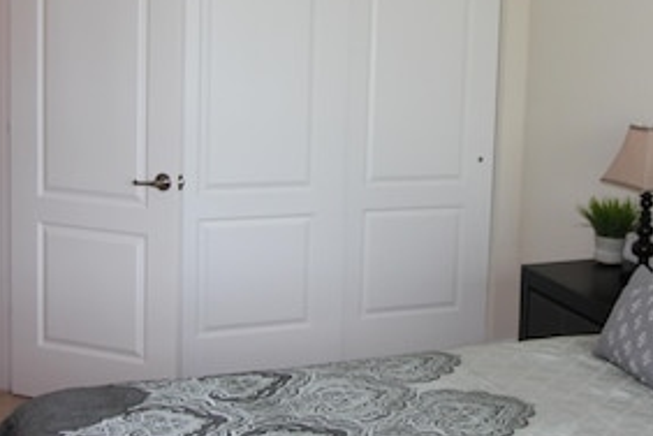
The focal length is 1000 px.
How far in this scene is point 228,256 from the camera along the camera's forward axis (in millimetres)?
4344

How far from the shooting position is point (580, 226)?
14.0 feet

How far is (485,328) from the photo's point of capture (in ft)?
15.9

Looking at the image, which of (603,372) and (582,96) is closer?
(603,372)

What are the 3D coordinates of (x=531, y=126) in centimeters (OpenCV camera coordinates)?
(95, -42, 457)

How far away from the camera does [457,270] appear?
4.72 m

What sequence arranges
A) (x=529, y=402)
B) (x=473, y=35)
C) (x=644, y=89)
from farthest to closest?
(x=473, y=35) > (x=644, y=89) > (x=529, y=402)

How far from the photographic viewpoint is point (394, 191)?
4.55m

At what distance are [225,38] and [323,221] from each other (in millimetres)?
897

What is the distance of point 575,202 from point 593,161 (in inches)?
9.9

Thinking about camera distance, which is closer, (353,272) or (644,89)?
(644,89)

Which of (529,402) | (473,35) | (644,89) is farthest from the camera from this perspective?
(473,35)

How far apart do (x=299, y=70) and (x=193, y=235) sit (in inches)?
32.1

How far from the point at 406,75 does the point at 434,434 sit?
94.4 inches

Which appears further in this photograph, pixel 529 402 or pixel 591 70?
pixel 591 70

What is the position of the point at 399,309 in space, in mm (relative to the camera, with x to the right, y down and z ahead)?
(342, 420, 4667)

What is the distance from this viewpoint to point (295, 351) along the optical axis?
178 inches

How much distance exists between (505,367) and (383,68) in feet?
6.47

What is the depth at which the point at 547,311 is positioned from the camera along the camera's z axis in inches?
146

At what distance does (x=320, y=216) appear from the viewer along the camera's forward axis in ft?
14.5

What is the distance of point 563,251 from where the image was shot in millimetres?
4399

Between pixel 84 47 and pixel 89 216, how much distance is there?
2.20ft

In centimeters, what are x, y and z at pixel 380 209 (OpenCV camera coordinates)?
(25, -4, 455)
